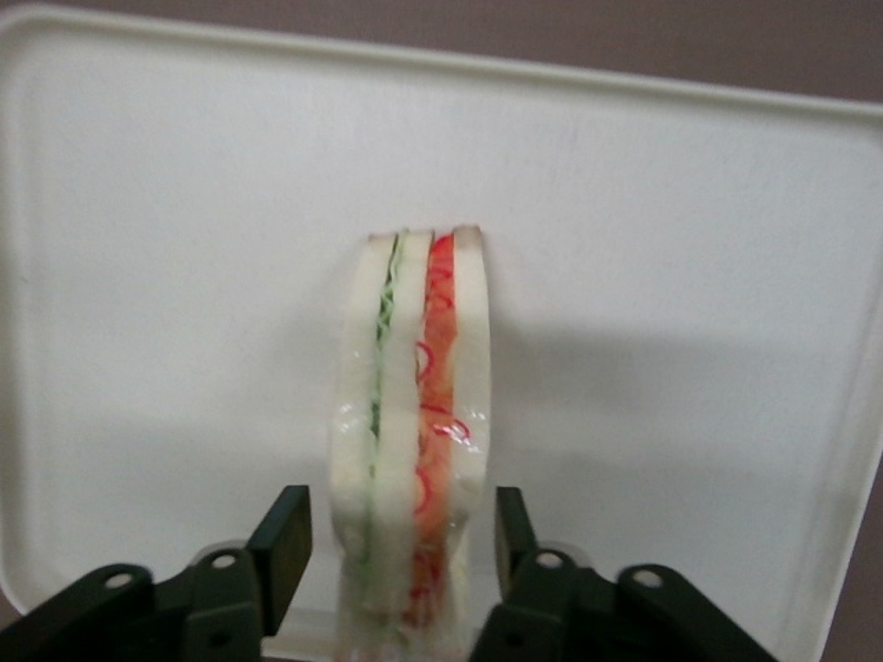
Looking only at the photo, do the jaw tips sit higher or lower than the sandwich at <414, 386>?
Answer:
lower
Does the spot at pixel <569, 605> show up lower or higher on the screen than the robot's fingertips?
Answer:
lower
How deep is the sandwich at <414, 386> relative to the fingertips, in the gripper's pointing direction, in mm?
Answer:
16 mm
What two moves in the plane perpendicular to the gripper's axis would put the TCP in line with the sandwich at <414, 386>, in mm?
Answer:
2 mm to the right / 35 mm up
